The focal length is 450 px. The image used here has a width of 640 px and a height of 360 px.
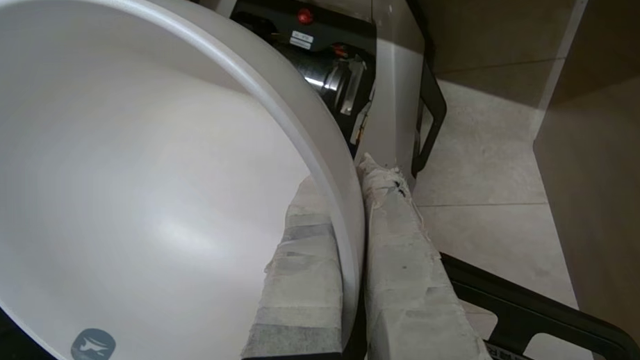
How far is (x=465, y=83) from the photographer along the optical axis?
0.935 m

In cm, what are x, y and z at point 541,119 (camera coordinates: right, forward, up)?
(45.4, 92.8, 12.4)

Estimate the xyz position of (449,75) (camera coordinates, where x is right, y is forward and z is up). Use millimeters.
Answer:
(266, 937, 214)

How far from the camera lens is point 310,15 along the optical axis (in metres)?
0.767

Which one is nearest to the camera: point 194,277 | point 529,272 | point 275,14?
point 194,277

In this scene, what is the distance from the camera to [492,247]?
45.73 inches

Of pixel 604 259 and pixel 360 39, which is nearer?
pixel 604 259

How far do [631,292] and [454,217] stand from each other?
0.731 m

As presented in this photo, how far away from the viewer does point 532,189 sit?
1024mm

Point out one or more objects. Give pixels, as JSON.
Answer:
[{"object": "dish", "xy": [108, 181]}]

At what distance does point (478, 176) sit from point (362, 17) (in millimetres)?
496

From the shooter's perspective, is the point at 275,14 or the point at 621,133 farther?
the point at 275,14

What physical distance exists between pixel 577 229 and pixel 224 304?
1.760 feet

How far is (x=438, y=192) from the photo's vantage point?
3.641ft

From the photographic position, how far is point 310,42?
2.608 feet

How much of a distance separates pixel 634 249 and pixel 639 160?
3.75 inches

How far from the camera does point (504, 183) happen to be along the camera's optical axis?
3.411ft

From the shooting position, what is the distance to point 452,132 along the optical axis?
1003mm
